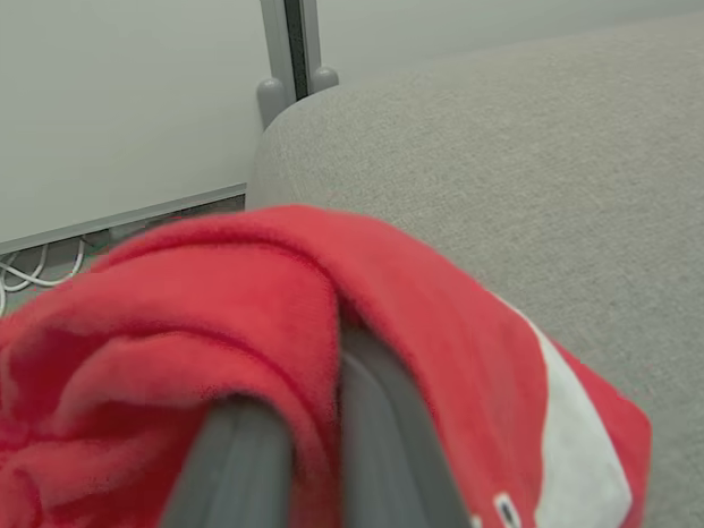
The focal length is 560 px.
Question: From the camera's point of view, is the spot at pixel (47,90) more than 300 mm away? (Y/N)
Answer: Y

Question: Which one is farther, camera-wise: the spot at pixel (272,195) or the spot at pixel (323,15)?
Answer: the spot at pixel (323,15)

Question: Along the viewing direction, how far away is the spot at pixel (98,96)? No need to be exact.
Answer: roughly 703 mm

Question: What's the range from the camera to the spot at pixel (133,2)? No need to be exact.
Answer: roughly 645 mm

